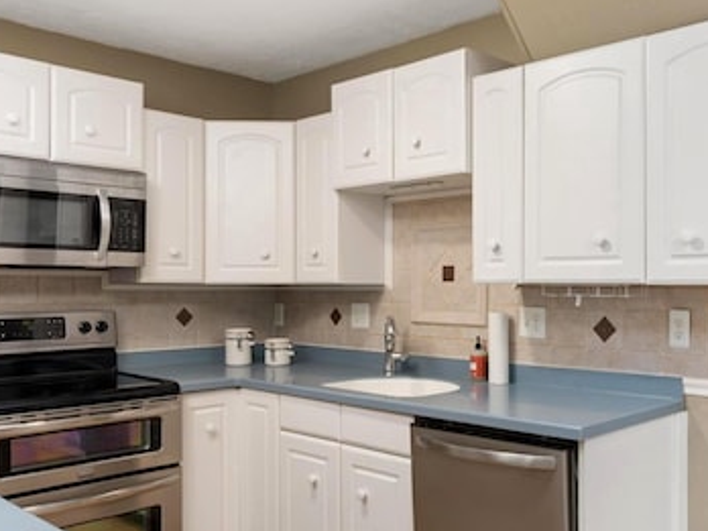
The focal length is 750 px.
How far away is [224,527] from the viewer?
3.27m

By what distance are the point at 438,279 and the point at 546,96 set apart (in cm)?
110

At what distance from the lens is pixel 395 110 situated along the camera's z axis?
3071 millimetres

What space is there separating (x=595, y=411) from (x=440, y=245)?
1296 mm

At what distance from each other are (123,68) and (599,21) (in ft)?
7.59

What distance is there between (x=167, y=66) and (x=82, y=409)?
6.13 feet

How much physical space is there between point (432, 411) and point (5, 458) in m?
1.48

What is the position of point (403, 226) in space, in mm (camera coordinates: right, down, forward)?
(245, -181, 3562)

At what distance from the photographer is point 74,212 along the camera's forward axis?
3.22m

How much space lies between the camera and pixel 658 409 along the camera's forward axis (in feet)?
7.64

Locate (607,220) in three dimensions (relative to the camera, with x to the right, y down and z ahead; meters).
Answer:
(0.81, -0.14, 2.33)

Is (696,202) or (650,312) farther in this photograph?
(650,312)

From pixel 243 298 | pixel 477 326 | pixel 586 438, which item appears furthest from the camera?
pixel 243 298

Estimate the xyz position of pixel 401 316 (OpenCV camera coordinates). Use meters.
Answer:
(0.23, 0.24, 3.53)

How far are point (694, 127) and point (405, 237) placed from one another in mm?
1622

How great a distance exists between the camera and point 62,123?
3.19 m

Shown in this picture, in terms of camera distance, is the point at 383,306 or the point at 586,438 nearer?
the point at 586,438

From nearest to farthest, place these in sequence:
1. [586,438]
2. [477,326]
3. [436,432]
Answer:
[586,438]
[436,432]
[477,326]

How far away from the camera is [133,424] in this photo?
9.88 feet

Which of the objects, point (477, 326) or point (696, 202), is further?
point (477, 326)

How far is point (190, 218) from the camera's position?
3627mm

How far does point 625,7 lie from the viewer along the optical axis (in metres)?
2.37

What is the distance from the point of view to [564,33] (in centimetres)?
256
